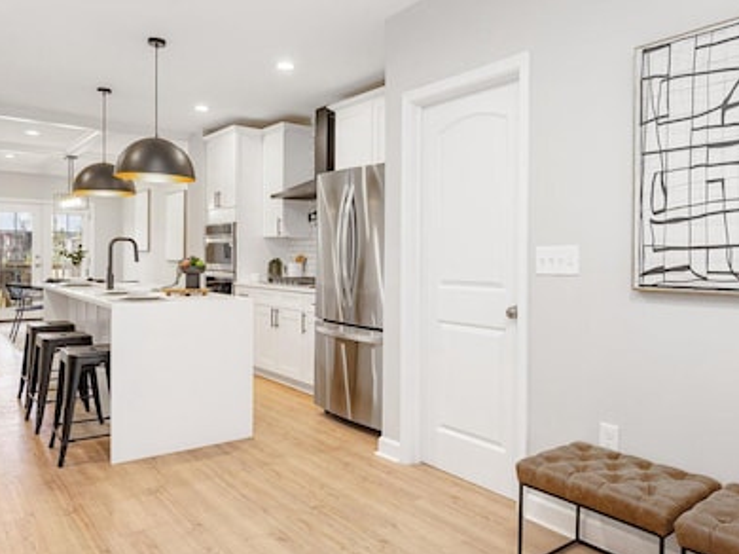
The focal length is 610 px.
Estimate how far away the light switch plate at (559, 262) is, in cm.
262.6
